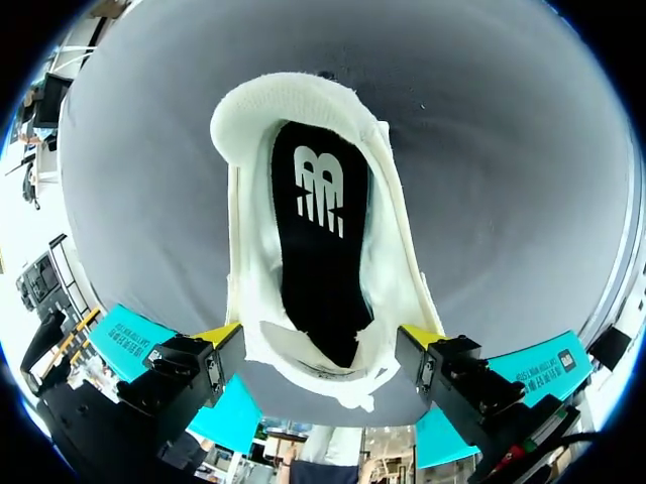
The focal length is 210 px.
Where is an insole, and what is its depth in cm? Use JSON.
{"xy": [319, 170], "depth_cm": 11.9}
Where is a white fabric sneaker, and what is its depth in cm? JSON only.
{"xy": [293, 217], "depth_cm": 13.6}
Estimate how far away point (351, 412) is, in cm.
34.3
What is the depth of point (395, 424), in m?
0.368
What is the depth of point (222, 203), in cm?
18.1
